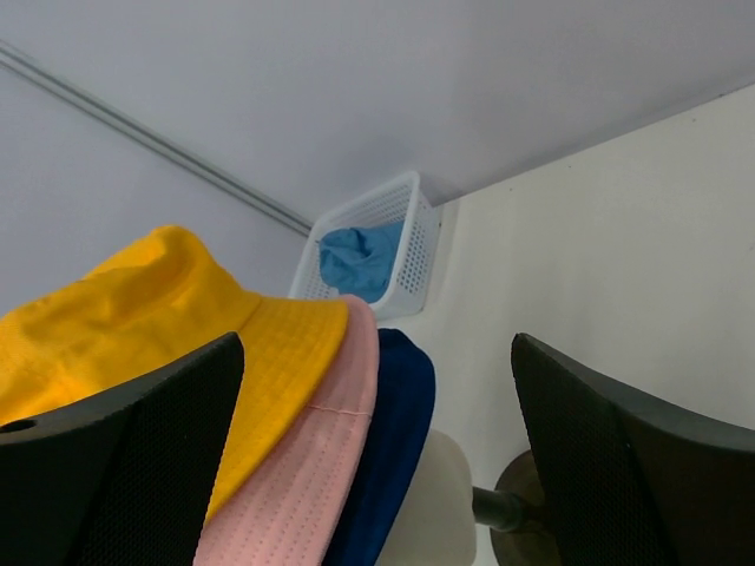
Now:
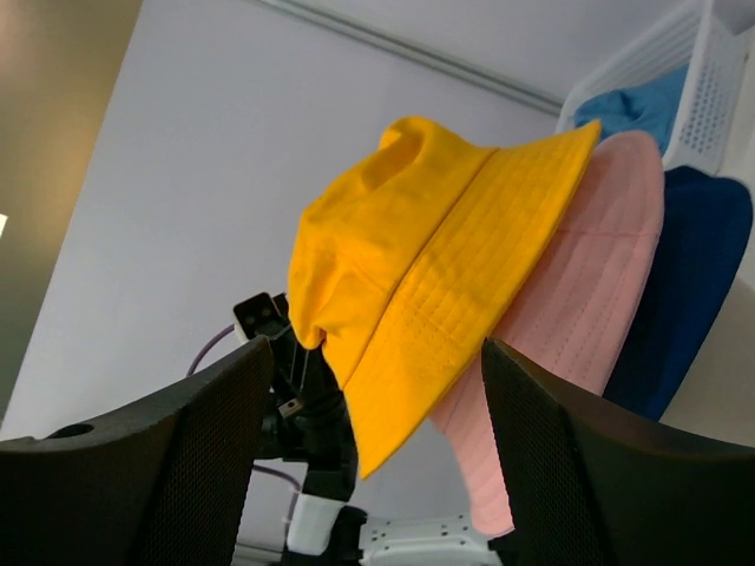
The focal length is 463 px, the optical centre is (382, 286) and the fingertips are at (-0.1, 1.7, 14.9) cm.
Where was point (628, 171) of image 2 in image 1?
[353, 345]
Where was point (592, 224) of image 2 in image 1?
[321, 400]
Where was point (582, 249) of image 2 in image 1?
[310, 424]
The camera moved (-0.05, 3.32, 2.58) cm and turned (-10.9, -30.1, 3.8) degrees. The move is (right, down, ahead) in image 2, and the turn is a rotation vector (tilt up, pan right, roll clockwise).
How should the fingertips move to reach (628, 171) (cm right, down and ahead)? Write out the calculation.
Match in image 1: (353, 345)
Lens distortion: small
With the camera's turn undone = (353, 345) rotated by (10.9, 30.1, -3.8) degrees = (614, 249)
Shift in y = 249 - 171 = 78 px
Pixels from centre = 249 - 286 = -37 px
Depth = (focal length * move down - pixels from centre * move ahead) / shift = (463 * 3.32 - (-37) * 2.58) / 78 = (1537.16 - (-95.46)) / 78 = 1632.62 / 78 = 20.9 cm
Right of the camera ≈ 11.2 cm
Down from the camera ≈ -5.3 cm
From the fingertips = (right, down, depth) - fingertips = (11.2, -5.3, 20.9) - (-0.1, 1.7, 14.9) = (11.3, -7.0, 6.0) cm
Between the fingers? no
